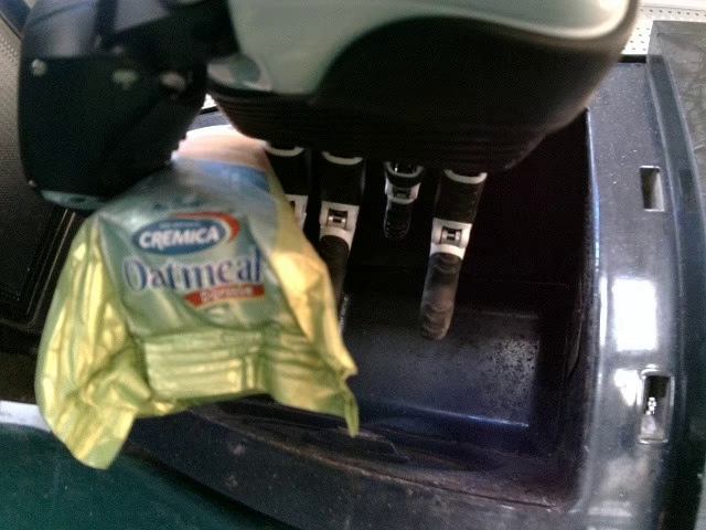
[request] How do point x=640, y=400 and point x=635, y=195 compare, which is closer to the camera?
[reply] Point x=640, y=400 is closest.
[request] Looking at this photo, what's the depth of point x=420, y=364?
[reply] Somewhere near 46.9 cm.
[request] Point x=633, y=242 and point x=613, y=115: which of them is farther from the lens?
[reply] Point x=613, y=115 is the farther one.
[request] Is point x=674, y=82 less than 7 cm away from where the picture was taken? Answer yes or no.
[reply] no
[request] how far point x=635, y=195 from point x=640, y=400
[reply] approx 8.6 cm
